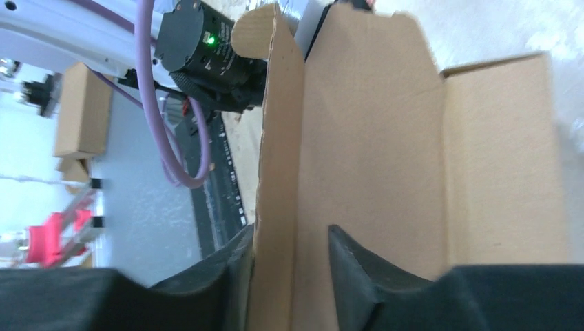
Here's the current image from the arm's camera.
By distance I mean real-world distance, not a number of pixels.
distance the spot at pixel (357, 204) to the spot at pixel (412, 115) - 0.070 m
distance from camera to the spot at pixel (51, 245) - 0.914 m
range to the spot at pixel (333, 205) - 0.167 m
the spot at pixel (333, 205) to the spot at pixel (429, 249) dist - 0.065 m
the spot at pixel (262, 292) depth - 0.122 m
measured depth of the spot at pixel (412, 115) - 0.190 m
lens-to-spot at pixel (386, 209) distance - 0.175 m
